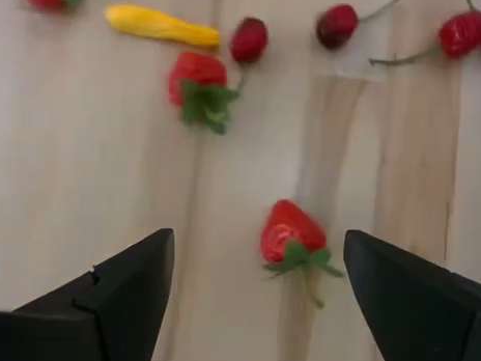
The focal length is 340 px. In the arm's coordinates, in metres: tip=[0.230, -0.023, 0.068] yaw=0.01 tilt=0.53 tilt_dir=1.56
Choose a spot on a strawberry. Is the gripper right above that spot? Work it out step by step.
Strawberry: pixel (290, 235)
Spot straight below the gripper: (247, 244)
Gap right in the image ~ 0.018 m
Gap up in the image ~ 0.004 m
Image right, in the arm's axes = (cos(yaw), sin(yaw)) = (cos(0.01), sin(0.01)) = (1.000, 0.010)
Image up, in the arm's axes = (-sin(yaw), cos(yaw)) = (-0.010, 1.000)
Move = gap right * image right + gap up * image up = 0.018 * (1.000, 0.010) + 0.004 * (-0.010, 1.000) = (0.018, 0.004) m
Goal = tip + move = (0.230, -0.023) + (0.018, 0.004) = (0.248, -0.019) m
Length of the move = sqrt(0.018**2 + 0.004**2) = 0.018 m
Lined up (within 0.02 m)? 0.018 < 0.02, so yes
